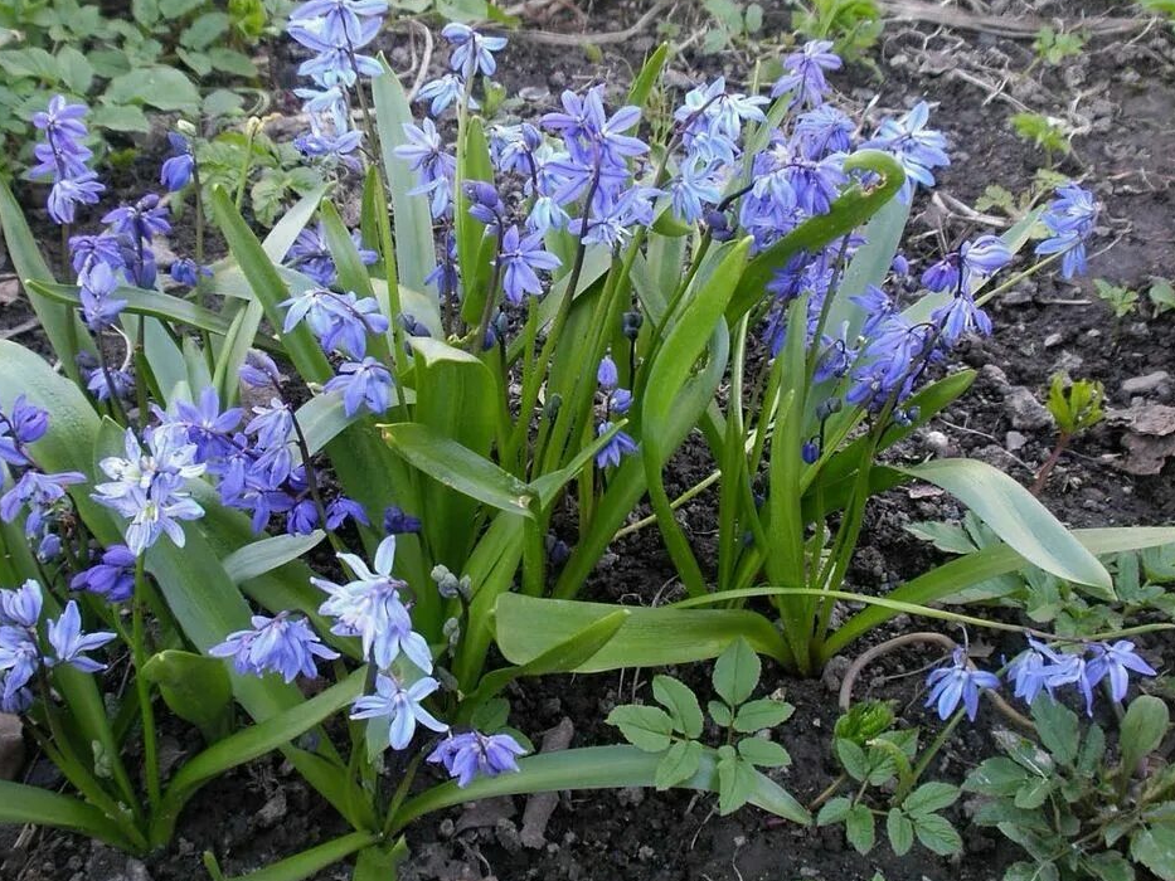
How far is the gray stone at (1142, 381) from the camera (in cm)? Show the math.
Edges: (1120, 391), (1170, 376)
Physical span ≈ 2.4 cm
Span in the image = √((1170 - 1120)² + (391 - 376)²) = 52 px
Focal length ≈ 1290 px
Distance from the camera = focal length × physical span / span in the image = 1290 × 2.4 / 52 = 59.5 cm
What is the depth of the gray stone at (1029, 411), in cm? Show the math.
Edges: (1003, 410), (1047, 410)
Physical span ≈ 1.9 cm
Span in the image = 1047 - 1003 = 44 px
Distance from the camera = focal length × physical span / span in the image = 1290 × 1.9 / 44 = 55.7 cm
